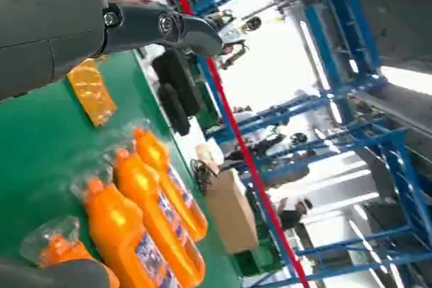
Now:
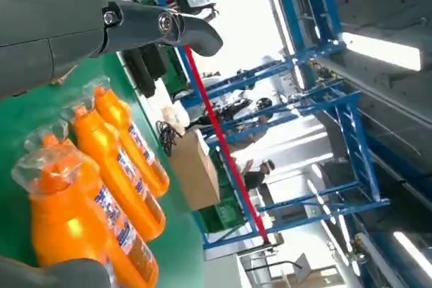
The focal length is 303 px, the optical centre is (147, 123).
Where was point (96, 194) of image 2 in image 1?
[139, 240]
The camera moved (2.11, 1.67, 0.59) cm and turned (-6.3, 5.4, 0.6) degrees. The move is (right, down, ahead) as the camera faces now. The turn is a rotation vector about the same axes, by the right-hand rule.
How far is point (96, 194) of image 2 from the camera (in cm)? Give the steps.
In image 1: (139, 240)
Lens distortion: small
With the camera's turn undone = (139, 240) rotated by (6.3, -5.4, -0.6) degrees = (112, 204)
Parallax in x = 112 − 96 = 16 px
Pixels from centre = 112 − 147 = -35 px
Depth = (focal length × move right − pixels from centre × move ahead) ÷ parallax = (303 × 2.11 − (-35) × 0.59) ÷ 16 = (639.33 − (-20.65)) ÷ 16 = 659.98 ÷ 16 = 41.2 cm
